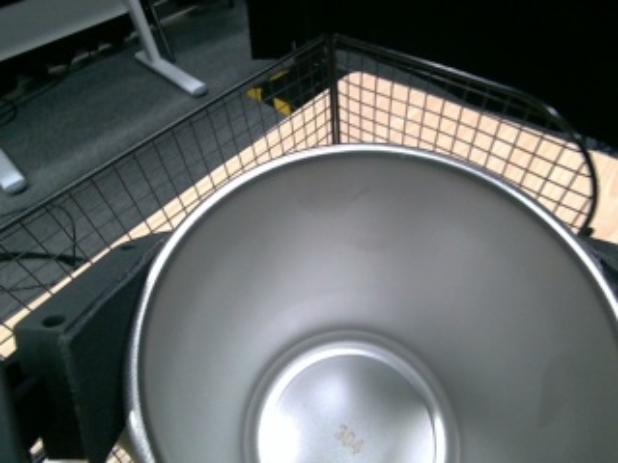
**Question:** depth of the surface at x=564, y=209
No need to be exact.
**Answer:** Approximately 15 inches.

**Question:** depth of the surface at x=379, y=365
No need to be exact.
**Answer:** Approximately 4 inches.

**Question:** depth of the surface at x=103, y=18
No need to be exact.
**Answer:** Approximately 69 inches.

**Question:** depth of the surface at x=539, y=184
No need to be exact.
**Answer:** Approximately 16 inches.

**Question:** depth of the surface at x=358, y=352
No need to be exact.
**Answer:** Approximately 4 inches.

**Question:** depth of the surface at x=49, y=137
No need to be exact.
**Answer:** Approximately 64 inches.

